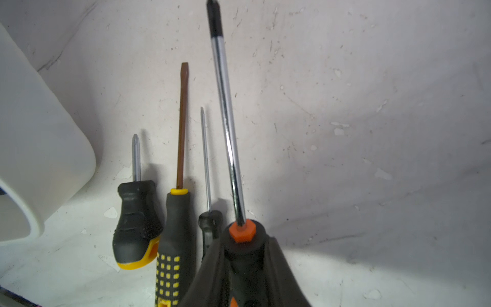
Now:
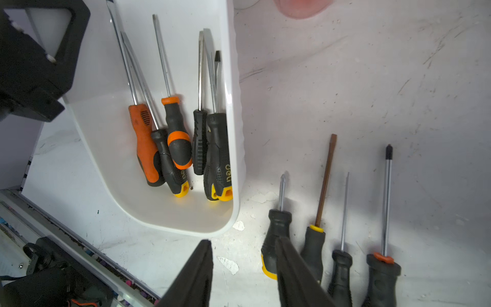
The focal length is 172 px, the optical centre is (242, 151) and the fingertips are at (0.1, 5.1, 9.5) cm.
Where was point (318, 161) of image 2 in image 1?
[175, 105]
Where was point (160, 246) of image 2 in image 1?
[45, 261]
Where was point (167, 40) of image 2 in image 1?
out of view
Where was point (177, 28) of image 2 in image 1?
out of view
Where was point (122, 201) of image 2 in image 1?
out of view
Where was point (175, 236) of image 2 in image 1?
[56, 244]
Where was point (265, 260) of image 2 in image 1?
[117, 253]
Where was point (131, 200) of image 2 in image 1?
out of view
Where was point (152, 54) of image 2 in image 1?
out of view
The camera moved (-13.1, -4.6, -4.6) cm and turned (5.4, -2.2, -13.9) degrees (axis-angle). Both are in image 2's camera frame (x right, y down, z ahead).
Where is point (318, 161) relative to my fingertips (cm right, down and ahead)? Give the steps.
Same point in image 1: (175, 105)
Lens distortion: small
Corrected for the turn = (175, 105) rotated by (-5.4, 2.2, 13.9) degrees = (194, 109)
Disparity in x = 194 - 318 = -124 px
Pixels from centre = 194 - 242 = -48 px
Depth = (focal length * move right - pixels from centre * move ahead) / disparity = (172 * (-13.1) - (-48) * (-4.6)) / (-124) = (-2253.2 - 220.8) / (-124) = -2474 / (-124) = 20.0 cm
Right of the camera = (x - centre x) * depth / focal length = (318 - 242) * 20.0 / 172 = 8.8 cm
Down from the camera = (y - centre y) * depth / focal length = (161 - 151) * 20.0 / 172 = 1.2 cm
Offset = (right, down, depth) - fingertips = (8.8, 1.2, 20.0) - (0.1, 5.1, 9.5) = (8.7, -3.9, 10.5) cm
Between the fingers? no
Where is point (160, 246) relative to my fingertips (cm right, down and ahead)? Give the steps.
Same point in image 1: (45, 261)
Lens distortion: small
Corrected for the turn = (45, 261) rotated by (-5.4, 2.2, 13.9) degrees = (28, 228)
Disparity in x = 28 - 160 = -132 px
Pixels from centre = 28 - 242 = -214 px
Depth = (focal length * move right - pixels from centre * move ahead) / disparity = (172 * (-13.1) - (-214) * (-4.6)) / (-132) = (-2253.2 - 984.4) / (-132) = -3237.6 / (-132) = 24.5 cm
Right of the camera: about -11.7 cm
Down from the camera: about 12.7 cm
Offset = (right, down, depth) - fingertips = (-11.7, 12.7, 24.5) - (0.1, 5.1, 9.5) = (-11.8, 7.6, 15.0) cm
Between the fingers? no
